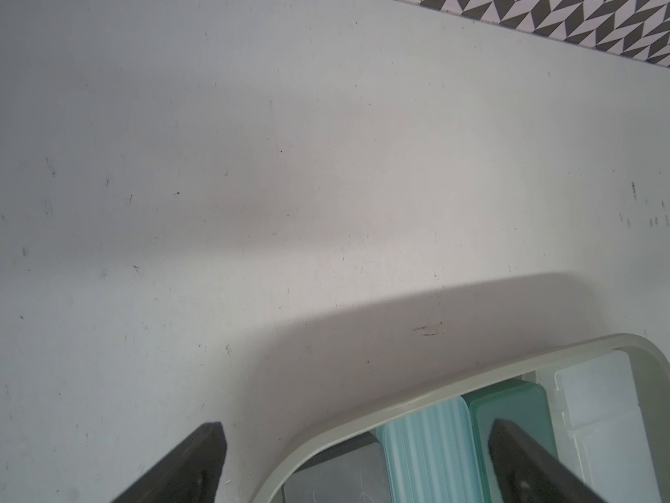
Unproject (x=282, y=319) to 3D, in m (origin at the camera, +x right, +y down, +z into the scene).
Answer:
(-0.039, 0.048, 0.209)

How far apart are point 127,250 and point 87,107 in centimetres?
9.6

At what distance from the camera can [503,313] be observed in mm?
269

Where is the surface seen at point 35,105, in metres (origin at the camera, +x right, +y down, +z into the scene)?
(-0.195, -0.089, 0.185)

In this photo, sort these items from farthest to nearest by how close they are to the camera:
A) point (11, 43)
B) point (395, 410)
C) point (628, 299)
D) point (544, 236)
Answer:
point (628, 299) → point (544, 236) → point (11, 43) → point (395, 410)

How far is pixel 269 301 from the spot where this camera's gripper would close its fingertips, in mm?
125

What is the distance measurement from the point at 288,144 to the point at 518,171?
239 millimetres

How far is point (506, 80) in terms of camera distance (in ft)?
1.03

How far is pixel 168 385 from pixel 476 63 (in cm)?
39.3

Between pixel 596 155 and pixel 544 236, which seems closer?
pixel 544 236

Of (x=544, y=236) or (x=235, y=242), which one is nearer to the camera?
(x=235, y=242)

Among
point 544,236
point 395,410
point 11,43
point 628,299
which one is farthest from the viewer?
point 628,299

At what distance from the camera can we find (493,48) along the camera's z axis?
31.7 centimetres

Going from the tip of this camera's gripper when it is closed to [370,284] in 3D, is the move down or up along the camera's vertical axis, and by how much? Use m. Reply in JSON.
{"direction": "up", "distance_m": 0.027}

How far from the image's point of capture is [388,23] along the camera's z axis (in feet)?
0.92

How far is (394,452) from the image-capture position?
0.19 metres

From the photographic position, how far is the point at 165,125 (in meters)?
0.21

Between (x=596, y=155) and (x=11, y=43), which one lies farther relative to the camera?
(x=596, y=155)

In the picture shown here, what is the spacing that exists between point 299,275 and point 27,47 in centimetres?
22.9

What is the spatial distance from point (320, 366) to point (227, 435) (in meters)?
0.08

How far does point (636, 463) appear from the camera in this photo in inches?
9.97

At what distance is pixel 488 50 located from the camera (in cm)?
31.3

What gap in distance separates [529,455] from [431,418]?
15.4 centimetres

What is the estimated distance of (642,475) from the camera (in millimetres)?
256

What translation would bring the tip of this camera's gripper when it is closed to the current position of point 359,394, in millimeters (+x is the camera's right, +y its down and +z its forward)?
(20, 51, 124)

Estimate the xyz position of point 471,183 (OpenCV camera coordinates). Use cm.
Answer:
(13.3, -6.1, 27.8)

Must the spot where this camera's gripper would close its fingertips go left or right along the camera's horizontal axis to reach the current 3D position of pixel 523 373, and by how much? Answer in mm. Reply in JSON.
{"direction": "right", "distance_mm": 124}
